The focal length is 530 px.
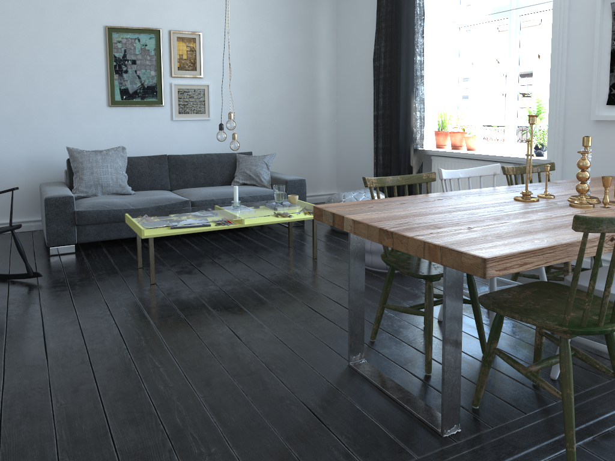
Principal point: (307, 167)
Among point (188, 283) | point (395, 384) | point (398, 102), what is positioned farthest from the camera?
point (398, 102)

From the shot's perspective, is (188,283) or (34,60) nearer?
(188,283)

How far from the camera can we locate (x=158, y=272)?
380 cm

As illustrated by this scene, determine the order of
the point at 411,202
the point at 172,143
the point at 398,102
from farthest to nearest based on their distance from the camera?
1. the point at 172,143
2. the point at 398,102
3. the point at 411,202

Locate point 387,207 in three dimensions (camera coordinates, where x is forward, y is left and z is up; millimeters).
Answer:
(2353, -357, -178)

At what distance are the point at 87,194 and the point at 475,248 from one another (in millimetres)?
4000

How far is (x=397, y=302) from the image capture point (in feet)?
10.4

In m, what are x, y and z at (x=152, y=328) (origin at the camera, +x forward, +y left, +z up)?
(2.81, 0.82, -0.86)

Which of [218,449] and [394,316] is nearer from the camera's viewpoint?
[218,449]

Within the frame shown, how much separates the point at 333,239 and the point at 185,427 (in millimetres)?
2939

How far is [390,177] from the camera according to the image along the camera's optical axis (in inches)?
105

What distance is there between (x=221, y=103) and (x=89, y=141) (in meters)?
1.46

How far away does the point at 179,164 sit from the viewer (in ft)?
17.9

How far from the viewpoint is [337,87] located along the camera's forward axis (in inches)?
264

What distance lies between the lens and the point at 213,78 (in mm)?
5953

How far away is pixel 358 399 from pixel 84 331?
1536mm

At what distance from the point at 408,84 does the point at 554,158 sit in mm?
1722

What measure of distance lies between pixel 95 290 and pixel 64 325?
1.84 feet

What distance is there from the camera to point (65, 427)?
1.92 metres

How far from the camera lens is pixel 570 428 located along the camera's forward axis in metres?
1.70

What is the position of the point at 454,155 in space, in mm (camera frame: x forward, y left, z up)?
(4913, -1370, 115)

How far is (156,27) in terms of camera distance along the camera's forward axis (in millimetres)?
5607
